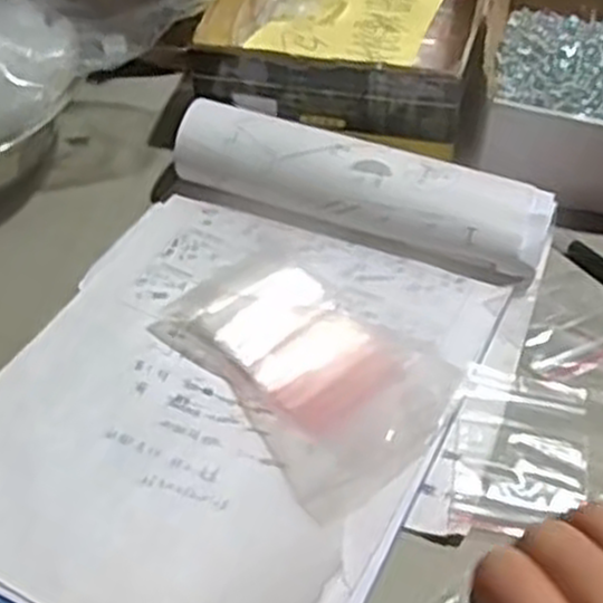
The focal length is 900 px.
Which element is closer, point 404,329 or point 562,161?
point 404,329

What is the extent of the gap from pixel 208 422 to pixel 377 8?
15.98 inches

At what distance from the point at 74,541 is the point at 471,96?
13.53 inches

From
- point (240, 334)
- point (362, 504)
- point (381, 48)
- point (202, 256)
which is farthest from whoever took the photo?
point (381, 48)

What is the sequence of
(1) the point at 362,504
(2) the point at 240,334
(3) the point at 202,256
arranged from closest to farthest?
1. (1) the point at 362,504
2. (2) the point at 240,334
3. (3) the point at 202,256

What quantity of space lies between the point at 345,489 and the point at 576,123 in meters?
0.272

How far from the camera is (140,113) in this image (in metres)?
0.642

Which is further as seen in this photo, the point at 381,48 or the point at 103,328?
the point at 381,48

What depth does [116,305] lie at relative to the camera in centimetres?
48.8

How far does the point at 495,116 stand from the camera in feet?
1.799

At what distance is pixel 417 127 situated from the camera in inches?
22.12

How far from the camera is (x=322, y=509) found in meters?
0.404

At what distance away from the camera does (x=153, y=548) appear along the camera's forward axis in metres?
0.388

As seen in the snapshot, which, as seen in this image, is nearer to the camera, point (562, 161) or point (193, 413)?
point (193, 413)

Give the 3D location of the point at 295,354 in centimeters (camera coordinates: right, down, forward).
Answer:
(-0.3, 2.7, 45.3)

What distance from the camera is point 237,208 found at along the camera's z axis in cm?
54.9

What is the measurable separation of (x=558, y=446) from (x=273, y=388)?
13.9cm

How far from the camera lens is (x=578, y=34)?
678 mm

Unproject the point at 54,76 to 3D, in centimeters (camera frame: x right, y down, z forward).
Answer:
(-14.5, -13.2, 51.6)

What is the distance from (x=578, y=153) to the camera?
21.53 inches

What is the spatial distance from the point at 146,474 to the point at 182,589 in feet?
0.198

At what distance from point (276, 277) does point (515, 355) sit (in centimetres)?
13.1

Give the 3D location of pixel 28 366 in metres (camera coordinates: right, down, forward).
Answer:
(-0.142, 0.034, 0.459)
